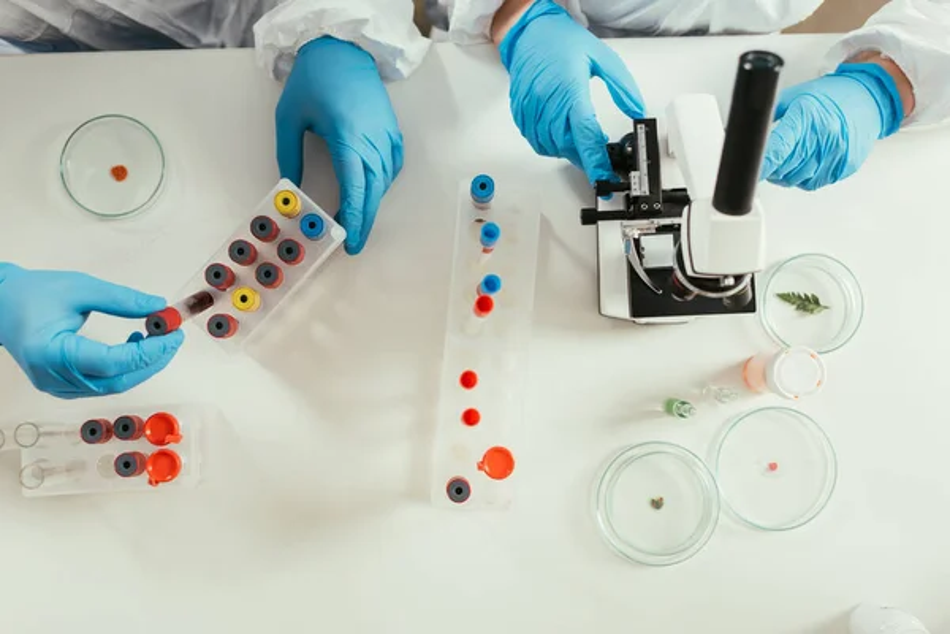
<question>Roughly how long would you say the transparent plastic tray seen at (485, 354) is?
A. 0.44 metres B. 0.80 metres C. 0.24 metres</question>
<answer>C.</answer>
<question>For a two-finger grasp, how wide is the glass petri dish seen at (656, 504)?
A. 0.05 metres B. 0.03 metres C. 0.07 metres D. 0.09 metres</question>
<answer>D.</answer>
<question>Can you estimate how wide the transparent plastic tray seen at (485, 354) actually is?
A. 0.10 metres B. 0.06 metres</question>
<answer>B.</answer>
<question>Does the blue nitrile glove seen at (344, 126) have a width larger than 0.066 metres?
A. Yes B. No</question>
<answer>A.</answer>
